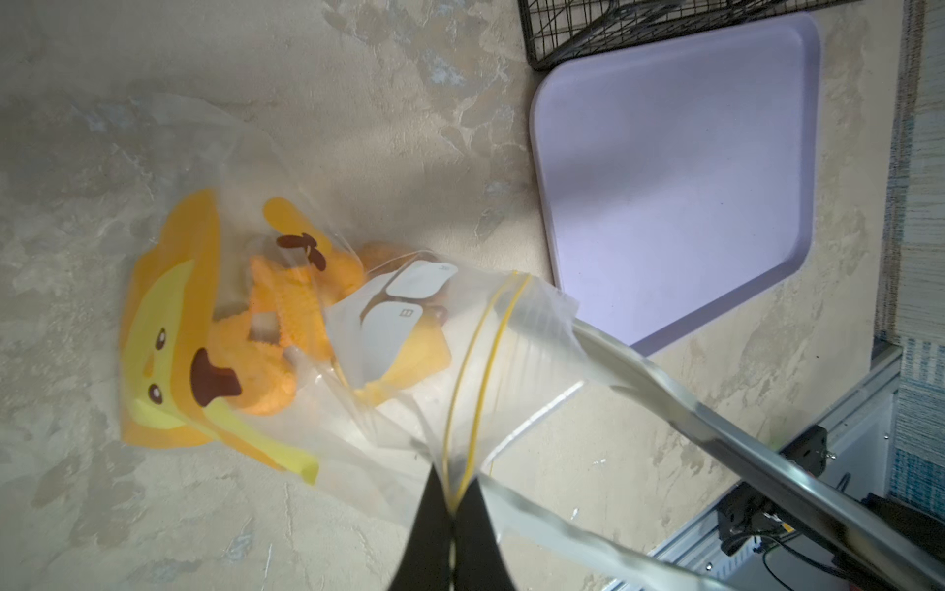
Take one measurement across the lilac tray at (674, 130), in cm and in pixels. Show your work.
Real size ≈ 22.7 cm
Edge pixels: (662, 41), (719, 314)
Size in pixels = √((719 − 662)² + (314 − 41)²) = 279 px
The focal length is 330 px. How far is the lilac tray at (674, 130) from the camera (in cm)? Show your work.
Distance = focal length × real size / size in pixels = 330 × 22.7 / 279 = 26.8 cm
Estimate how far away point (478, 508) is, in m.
0.073
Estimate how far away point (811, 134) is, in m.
0.310
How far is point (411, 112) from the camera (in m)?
0.192
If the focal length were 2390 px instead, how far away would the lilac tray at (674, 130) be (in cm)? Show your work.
Distance = focal length × real size / size in pixels = 2390 × 22.7 / 279 = 194.5 cm
